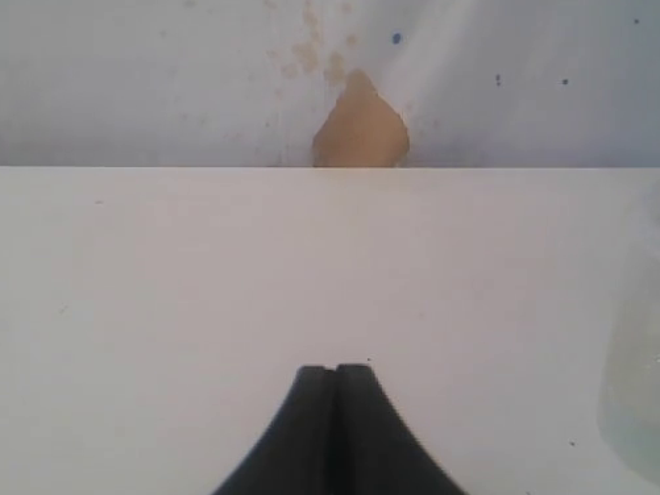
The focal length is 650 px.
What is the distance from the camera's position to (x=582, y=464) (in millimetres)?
355

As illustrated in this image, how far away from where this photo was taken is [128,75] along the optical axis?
656mm

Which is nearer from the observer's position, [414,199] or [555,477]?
[555,477]

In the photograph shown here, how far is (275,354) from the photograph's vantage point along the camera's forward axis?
422 millimetres

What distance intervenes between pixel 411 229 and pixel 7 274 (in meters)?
0.332

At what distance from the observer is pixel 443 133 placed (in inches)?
27.84

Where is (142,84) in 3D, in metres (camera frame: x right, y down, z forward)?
(-0.193, -0.168, 0.663)

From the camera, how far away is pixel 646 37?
0.647 metres

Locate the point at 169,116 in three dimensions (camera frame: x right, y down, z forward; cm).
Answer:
(-17.1, -14.0, 68.6)

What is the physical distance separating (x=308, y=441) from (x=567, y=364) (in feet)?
1.205

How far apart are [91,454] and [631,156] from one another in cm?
63.8

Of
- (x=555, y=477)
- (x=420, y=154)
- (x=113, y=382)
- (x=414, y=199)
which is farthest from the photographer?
(x=420, y=154)

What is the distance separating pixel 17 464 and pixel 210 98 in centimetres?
42.0

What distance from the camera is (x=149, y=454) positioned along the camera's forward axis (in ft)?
1.177

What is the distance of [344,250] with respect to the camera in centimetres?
54.0

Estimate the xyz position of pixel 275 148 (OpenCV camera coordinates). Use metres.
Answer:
(-0.060, -0.110, 0.710)

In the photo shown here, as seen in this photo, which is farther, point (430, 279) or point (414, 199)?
point (414, 199)

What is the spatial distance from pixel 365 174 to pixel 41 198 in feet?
1.053

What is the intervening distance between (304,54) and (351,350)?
0.343m

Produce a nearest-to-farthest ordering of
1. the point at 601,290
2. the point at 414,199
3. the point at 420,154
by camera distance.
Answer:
the point at 601,290 → the point at 414,199 → the point at 420,154

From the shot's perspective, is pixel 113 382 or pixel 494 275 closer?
pixel 113 382

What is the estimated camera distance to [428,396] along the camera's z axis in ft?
1.292

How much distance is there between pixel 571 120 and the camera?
2.307 feet
